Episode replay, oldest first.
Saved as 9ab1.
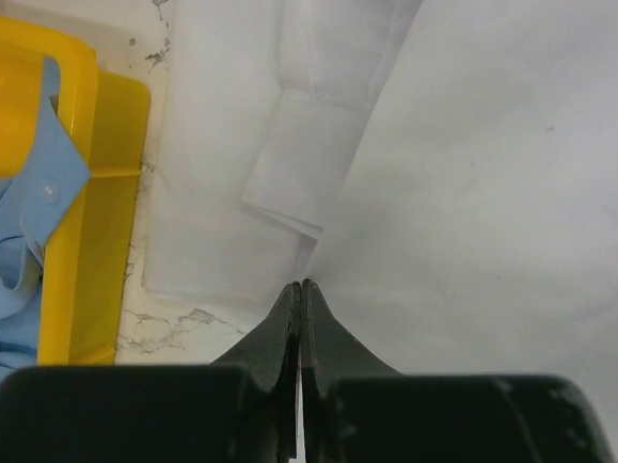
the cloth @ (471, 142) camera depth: 17.7 cm
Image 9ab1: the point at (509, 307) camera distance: 18.3 cm
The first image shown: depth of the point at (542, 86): 16.5 cm
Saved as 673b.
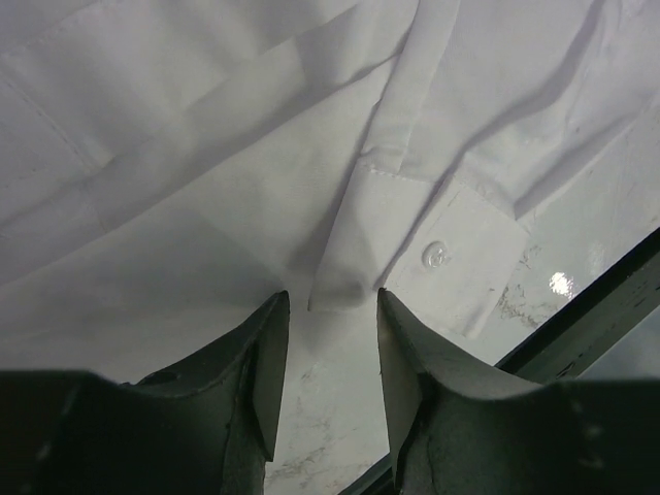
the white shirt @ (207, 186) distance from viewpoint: 11.9 cm
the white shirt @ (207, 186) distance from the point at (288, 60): 4.2 cm
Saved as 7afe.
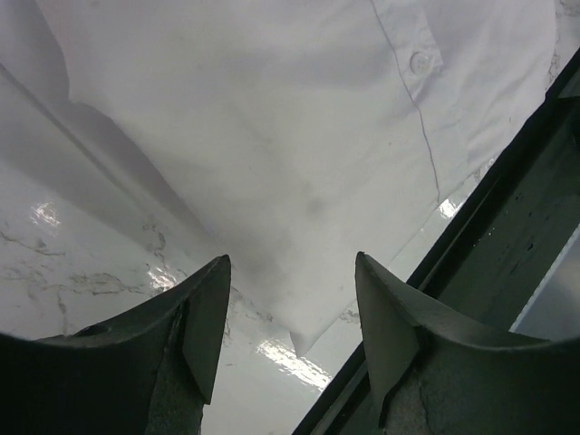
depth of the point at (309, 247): 18.8 cm
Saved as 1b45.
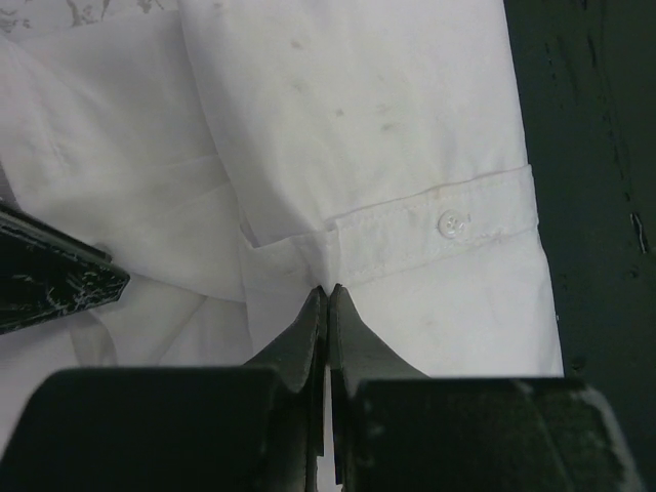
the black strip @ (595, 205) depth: 21.5 cm
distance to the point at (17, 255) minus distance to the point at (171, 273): -6.1 cm
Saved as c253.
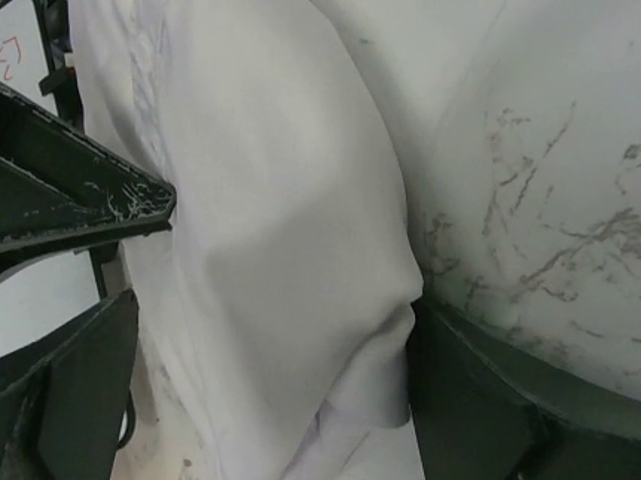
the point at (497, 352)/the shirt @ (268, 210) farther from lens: the shirt @ (268, 210)
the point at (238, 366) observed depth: 16.9 cm
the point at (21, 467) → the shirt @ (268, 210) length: 8.5 cm
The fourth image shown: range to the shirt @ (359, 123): 16.9 cm
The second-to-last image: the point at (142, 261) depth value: 18.6 cm
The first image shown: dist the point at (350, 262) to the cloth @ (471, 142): 7.5 cm
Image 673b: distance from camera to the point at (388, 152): 14.5 cm
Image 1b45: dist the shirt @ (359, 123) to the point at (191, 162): 8.2 cm
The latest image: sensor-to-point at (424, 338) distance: 12.6 cm
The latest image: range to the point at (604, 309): 10.9 cm
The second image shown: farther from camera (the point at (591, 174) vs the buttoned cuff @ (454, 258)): the point at (591, 174)
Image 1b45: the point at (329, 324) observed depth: 10.6 cm
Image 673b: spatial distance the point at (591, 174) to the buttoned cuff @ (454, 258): 10.4 cm
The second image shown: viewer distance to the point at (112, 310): 12.5 cm
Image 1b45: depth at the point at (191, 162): 19.1 cm
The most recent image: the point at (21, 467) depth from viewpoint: 7.5 cm
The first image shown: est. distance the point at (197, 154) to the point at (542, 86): 16.4 cm
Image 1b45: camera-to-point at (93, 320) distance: 19.6 cm
